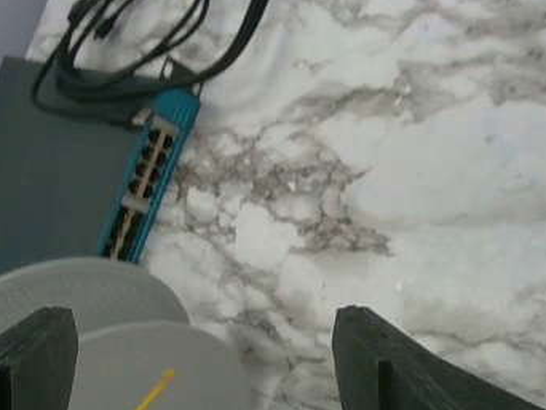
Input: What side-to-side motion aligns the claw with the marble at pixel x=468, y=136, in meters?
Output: 0.141 meters to the right
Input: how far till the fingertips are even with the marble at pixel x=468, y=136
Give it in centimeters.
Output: Approx. 18.6 centimeters
